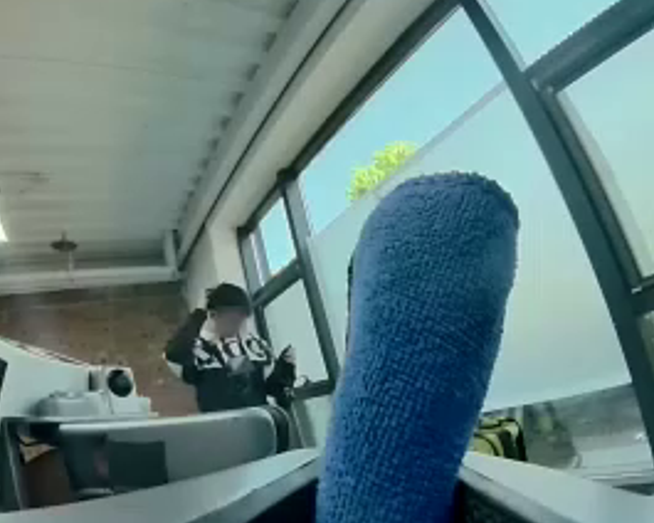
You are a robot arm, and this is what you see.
camera distance pixel 119,235 minus pixel 615,368	2.52 m.
distance from camera to pixel 124,329	3.76 m.
pixel 82,314/pixel 117,156 farther from lens	Pixel 82,314.
z offset pixel 272,314 from pixel 102,62	1.22 m.
